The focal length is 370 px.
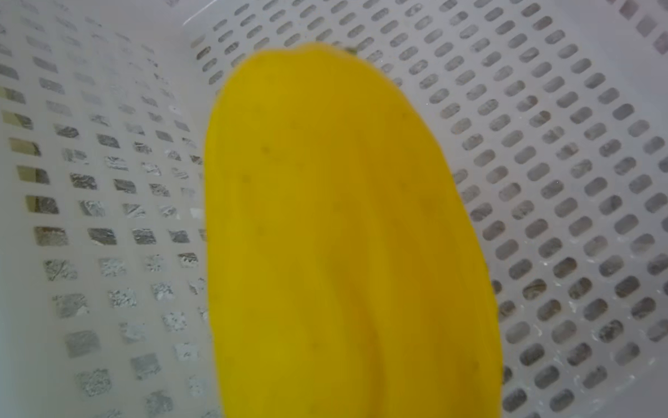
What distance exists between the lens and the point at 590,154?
15.5cm

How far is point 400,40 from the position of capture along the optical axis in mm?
196

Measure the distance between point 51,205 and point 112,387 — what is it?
0.178 ft

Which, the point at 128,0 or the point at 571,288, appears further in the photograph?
the point at 128,0

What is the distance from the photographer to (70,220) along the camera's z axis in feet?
0.408

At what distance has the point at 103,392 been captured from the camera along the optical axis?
0.106 meters

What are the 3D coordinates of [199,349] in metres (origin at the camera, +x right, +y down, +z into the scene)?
(-0.043, 0.043, 0.133)

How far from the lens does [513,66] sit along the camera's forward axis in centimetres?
17.2

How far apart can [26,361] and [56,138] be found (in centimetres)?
7.0

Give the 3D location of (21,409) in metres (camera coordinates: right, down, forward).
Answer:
(-0.067, 0.040, 0.094)

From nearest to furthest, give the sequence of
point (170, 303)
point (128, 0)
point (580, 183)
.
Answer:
point (170, 303), point (580, 183), point (128, 0)

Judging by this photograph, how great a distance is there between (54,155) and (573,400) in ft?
0.670

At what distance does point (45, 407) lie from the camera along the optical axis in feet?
0.315

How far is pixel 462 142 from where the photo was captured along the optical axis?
17.3cm

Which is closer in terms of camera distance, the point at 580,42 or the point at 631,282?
the point at 631,282

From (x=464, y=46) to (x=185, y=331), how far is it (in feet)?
0.557

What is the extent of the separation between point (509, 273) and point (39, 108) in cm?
18.5

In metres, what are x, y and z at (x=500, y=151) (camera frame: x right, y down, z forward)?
(0.080, -0.026, 0.167)

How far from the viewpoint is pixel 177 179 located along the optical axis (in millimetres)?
168

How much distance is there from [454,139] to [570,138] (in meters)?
0.054

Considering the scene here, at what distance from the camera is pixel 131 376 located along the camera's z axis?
4.43 inches

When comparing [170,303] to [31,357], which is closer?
[31,357]

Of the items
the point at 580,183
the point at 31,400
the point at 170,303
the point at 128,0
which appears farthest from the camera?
the point at 128,0
